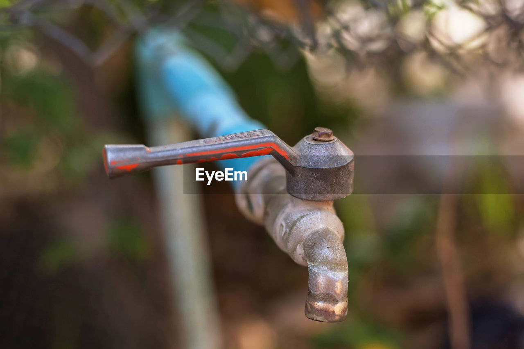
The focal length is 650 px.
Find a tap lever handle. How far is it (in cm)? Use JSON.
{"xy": [194, 151], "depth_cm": 21.8}
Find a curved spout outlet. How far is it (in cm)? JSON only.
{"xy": [301, 237], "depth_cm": 23.7}
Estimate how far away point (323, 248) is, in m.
0.225
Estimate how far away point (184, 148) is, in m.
0.216
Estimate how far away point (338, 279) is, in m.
0.221
